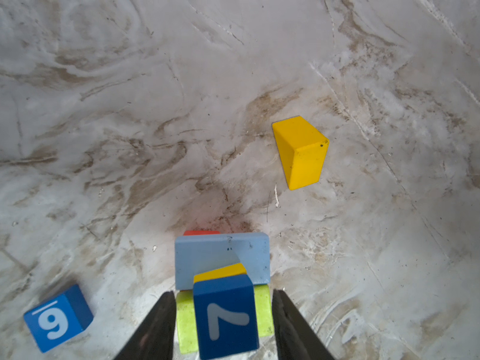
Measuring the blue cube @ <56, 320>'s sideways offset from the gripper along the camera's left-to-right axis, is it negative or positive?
negative
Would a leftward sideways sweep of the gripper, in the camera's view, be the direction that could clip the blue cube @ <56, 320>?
yes
